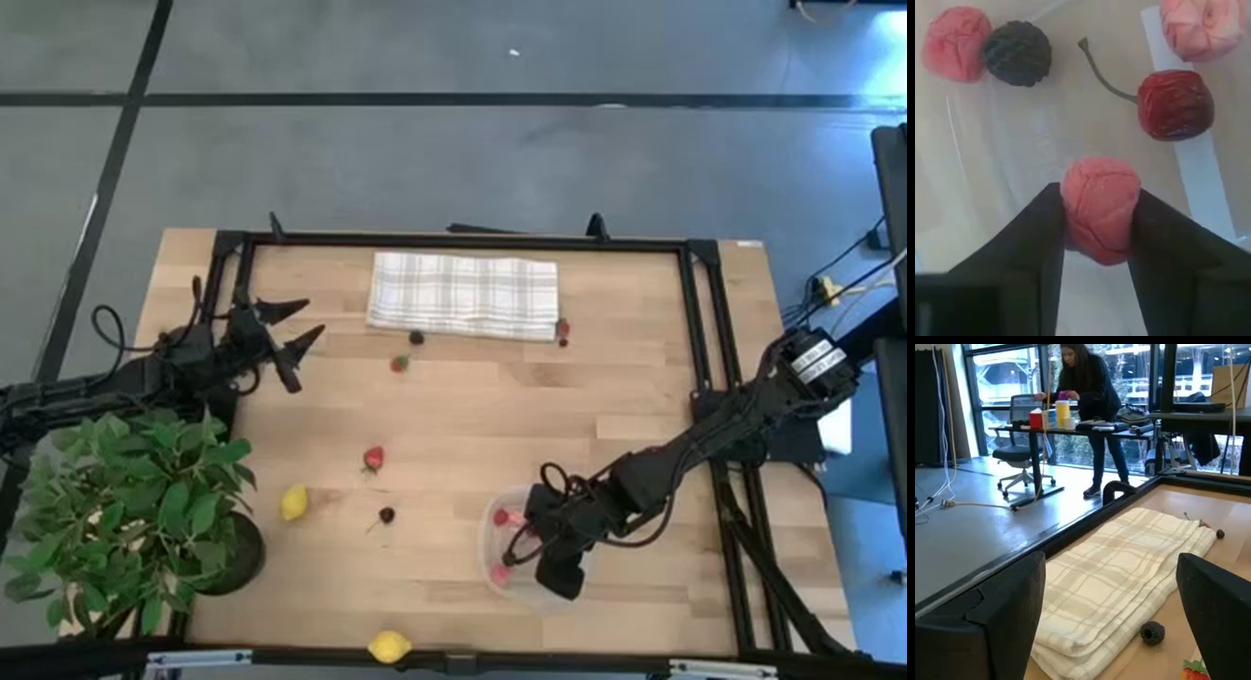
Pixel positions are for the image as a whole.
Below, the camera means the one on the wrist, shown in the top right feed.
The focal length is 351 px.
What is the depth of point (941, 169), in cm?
16.9
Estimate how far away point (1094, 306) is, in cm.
14.8
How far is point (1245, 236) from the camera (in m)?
0.12
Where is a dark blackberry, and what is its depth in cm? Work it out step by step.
Location: (1018, 52)
Edges: (982, 53), (1051, 53)
Size in pixels = 1051 - 982 = 69 px
Physical size: about 2.3 cm
Depth = focal length * physical size / size in pixels = 351 * 2.3 / 69 = 11.7 cm
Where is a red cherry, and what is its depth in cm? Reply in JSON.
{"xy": [1174, 104], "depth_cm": 10.3}
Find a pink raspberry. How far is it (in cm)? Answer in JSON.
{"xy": [1099, 203], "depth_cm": 8.9}
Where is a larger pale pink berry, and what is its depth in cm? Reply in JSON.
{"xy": [1204, 0], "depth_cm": 8.9}
